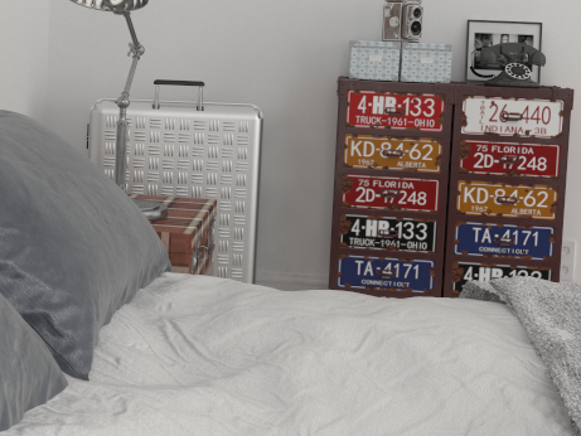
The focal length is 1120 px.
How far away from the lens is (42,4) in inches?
154

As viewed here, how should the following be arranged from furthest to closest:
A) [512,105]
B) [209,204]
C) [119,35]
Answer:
[119,35] > [512,105] > [209,204]

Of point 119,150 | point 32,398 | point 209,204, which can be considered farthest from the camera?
point 209,204

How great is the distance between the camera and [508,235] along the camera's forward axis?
3809 millimetres

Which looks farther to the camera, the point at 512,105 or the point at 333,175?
the point at 333,175

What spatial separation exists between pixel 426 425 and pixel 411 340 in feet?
0.82

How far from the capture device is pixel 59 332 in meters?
1.60

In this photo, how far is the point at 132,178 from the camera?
3782 mm

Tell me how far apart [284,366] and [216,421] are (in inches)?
9.4

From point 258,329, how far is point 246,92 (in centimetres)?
224

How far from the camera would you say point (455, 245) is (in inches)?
150

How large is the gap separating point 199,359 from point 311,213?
233cm

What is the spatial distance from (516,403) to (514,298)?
0.53 m

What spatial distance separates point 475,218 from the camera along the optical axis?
380cm

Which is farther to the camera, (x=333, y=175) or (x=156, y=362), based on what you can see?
(x=333, y=175)

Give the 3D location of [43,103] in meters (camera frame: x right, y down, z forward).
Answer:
(-0.91, -0.42, 4.03)

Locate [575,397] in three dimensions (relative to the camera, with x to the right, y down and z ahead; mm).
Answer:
(390, 245, 1629)

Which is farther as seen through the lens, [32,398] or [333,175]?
[333,175]

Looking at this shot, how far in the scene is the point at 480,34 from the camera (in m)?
3.98

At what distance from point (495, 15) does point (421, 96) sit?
0.48 meters

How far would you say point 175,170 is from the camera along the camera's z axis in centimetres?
380

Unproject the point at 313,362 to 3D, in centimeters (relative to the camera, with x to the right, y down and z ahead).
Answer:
(3, 22, 175)

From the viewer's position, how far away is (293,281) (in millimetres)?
4131
